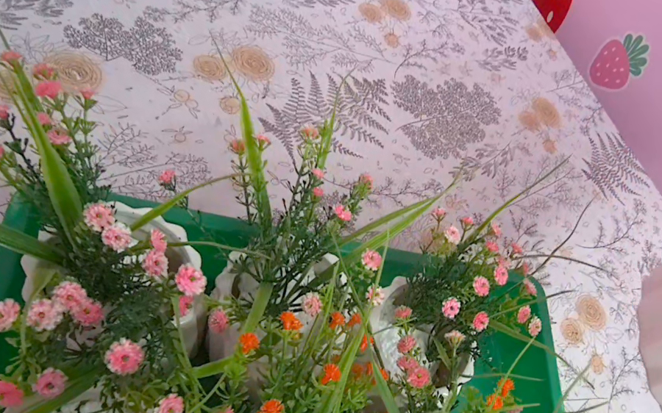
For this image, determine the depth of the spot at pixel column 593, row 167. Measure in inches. 22.9 in
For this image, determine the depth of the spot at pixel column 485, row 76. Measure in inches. 24.0 in
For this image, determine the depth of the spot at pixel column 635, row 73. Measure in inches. 27.2 in
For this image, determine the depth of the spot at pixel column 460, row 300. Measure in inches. 10.5 in
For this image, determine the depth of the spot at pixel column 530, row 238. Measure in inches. 19.3 in
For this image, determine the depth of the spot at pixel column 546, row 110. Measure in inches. 24.1 in
